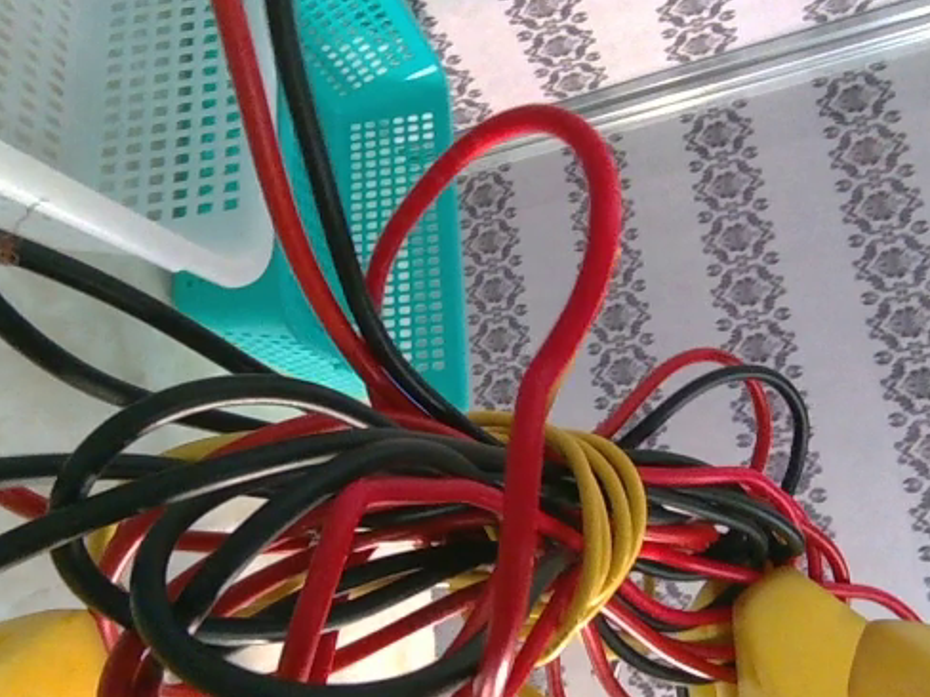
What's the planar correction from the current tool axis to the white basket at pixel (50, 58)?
left 8.9 inches, then up 2.1 inches
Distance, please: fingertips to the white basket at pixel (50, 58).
16.6 inches
